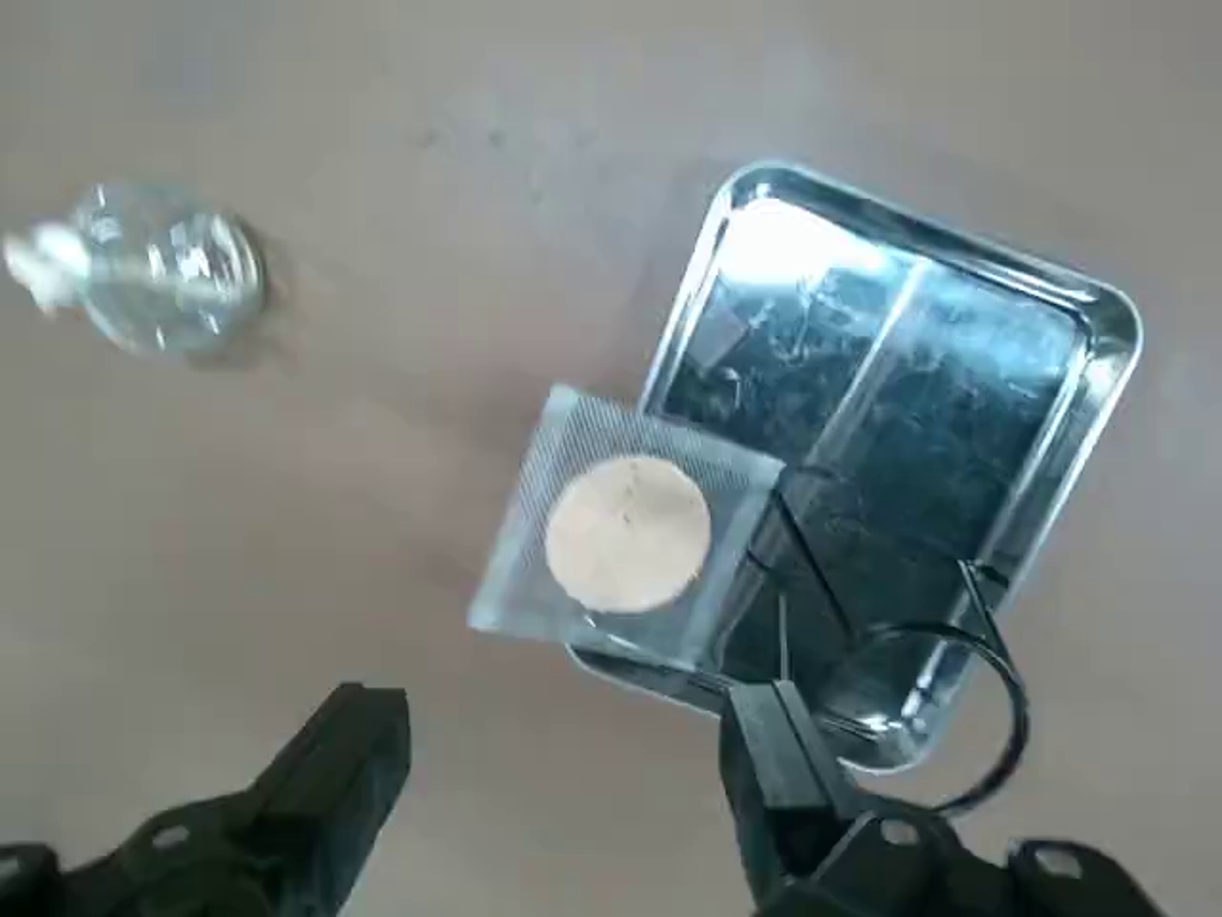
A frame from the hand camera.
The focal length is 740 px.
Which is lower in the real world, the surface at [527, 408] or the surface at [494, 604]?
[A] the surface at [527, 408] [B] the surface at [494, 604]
A
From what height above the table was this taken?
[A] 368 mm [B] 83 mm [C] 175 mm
A
